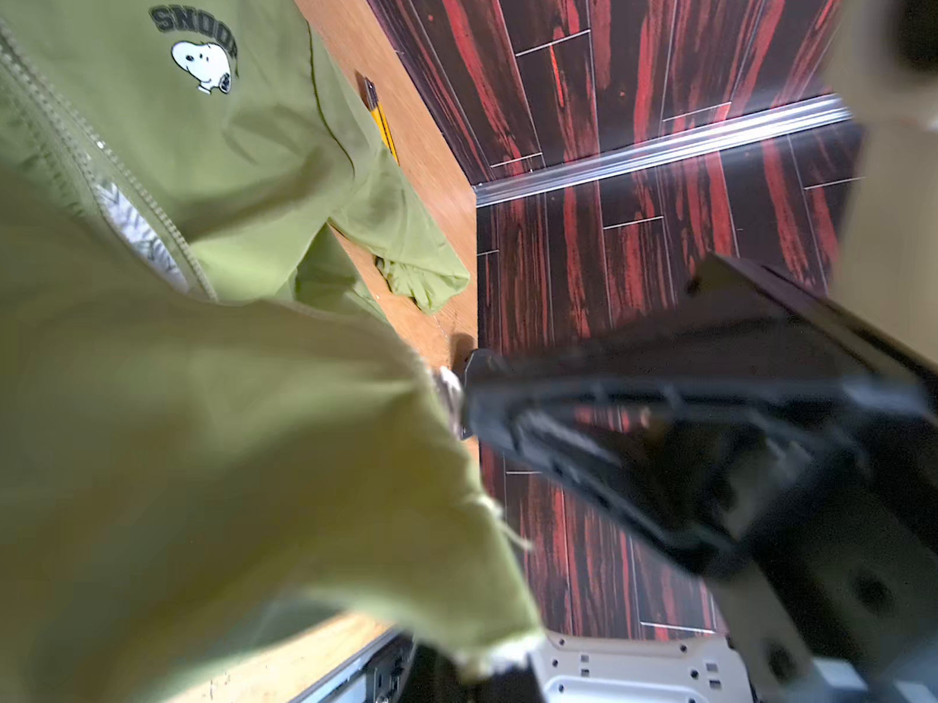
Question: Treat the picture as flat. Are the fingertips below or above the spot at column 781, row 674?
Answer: above

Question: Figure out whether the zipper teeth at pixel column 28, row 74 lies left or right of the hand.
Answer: left

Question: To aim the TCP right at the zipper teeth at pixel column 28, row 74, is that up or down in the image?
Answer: up

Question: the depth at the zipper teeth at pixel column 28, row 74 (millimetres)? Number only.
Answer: 177

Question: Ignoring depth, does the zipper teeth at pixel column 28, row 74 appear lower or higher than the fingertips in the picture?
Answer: higher

